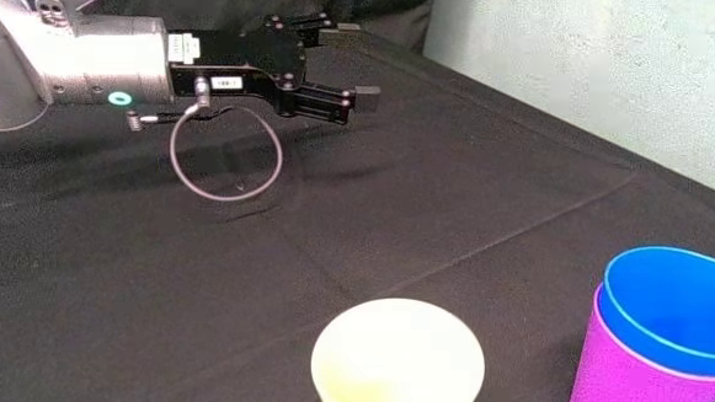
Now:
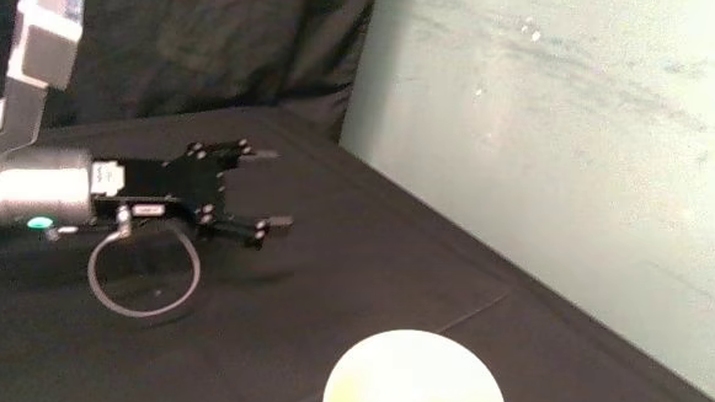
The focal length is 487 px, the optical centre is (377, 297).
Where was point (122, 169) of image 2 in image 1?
[198, 40]
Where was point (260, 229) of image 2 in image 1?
[345, 97]
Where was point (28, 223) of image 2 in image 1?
[109, 97]
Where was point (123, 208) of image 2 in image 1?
[201, 79]
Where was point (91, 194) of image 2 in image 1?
[168, 63]
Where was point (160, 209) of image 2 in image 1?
[239, 82]
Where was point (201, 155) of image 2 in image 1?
[279, 26]
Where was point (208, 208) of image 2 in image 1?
[289, 76]
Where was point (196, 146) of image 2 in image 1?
[273, 18]
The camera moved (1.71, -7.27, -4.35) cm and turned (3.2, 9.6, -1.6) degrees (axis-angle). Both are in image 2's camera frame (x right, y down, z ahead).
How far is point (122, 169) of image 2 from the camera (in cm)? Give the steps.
Match in image 1: (198, 40)
Lens distortion: small
Without the rotation = (198, 40) rotated by (-3.2, -9.6, 1.6) degrees = (113, 49)
Shift in y = 49 - 169 = -120 px
Pixels from centre = 49 - 297 = -248 px
Depth = (focal length * move down - pixels from centre * move ahead) / shift = (487 * (-7.27) - (-248) * (-4.35)) / (-120) = (-3540.49 - 1078.8) / (-120) = -4619.29 / (-120) = 38.5 cm
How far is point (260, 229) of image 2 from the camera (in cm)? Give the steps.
Match in image 1: (345, 97)
Lens distortion: small
Without the rotation = (345, 97) rotated by (-3.2, -9.6, 1.6) degrees = (268, 122)
Shift in y = 122 - 229 = -107 px
Pixels from centre = 122 - 297 = -175 px
Depth = (focal length * move down - pixels from centre * move ahead) / shift = (487 * (-7.27) - (-175) * (-4.35)) / (-107) = (-3540.49 - 761.25) / (-107) = -4301.74 / (-107) = 40.2 cm
